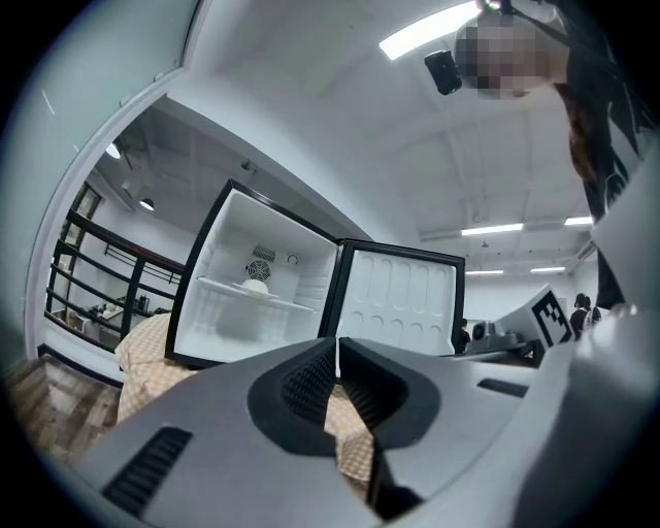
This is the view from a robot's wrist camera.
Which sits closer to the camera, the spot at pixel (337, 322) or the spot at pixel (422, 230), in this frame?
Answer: The spot at pixel (337, 322).
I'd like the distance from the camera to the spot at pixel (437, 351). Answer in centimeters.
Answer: ~36.8 cm.
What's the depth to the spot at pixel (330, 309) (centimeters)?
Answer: ~46.3 cm.
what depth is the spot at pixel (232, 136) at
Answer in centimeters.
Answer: ~101.3 cm.
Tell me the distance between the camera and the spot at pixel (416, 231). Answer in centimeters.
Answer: ~380.4 cm.
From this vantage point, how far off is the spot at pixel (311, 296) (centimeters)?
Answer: ~54.6 cm.
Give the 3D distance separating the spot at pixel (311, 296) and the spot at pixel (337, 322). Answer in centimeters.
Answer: ~14.7 cm.
